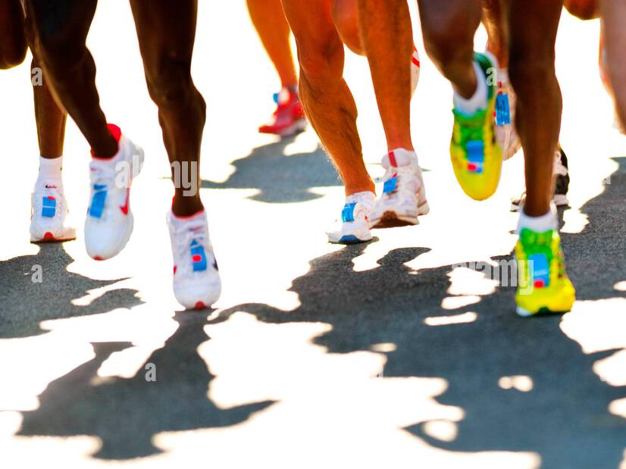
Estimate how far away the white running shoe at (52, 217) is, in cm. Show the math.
Opposite edges: (51, 184), (51, 242)
Actual size parallel to the image plane ≈ 26.5 cm
Size in pixels = 242 − 184 = 58 px
Focal length ≈ 1400 px
Distance = focal length × actual size ÷ size in pixels = 1400 × 26.5 ÷ 58 = 639.7 cm
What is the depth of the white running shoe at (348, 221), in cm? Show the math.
Opposite edges: (354, 193), (353, 244)
Actual size parallel to the image plane ≈ 21.3 cm
Size in pixels = √((354 − 353)² + (244 − 193)²) = 51 px
Distance = focal length × actual size ÷ size in pixels = 1400 × 21.3 ÷ 51 = 584.7 cm
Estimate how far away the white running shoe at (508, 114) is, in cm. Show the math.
Opposite edges: (498, 68), (509, 159)
Actual size parallel to the image plane ≈ 35.4 cm
Size in pixels = √((509 − 498)² + (159 − 68)²) = 92 px
Distance = focal length × actual size ÷ size in pixels = 1400 × 35.4 ÷ 92 = 538.7 cm
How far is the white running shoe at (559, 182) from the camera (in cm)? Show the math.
Opposite edges: (564, 151), (511, 211)
Actual size parallel to the image plane ≈ 36.9 cm
Size in pixels = √((564 − 511)² + (211 − 151)²) = 80 px
Distance = focal length × actual size ÷ size in pixels = 1400 × 36.9 ÷ 80 = 645.8 cm
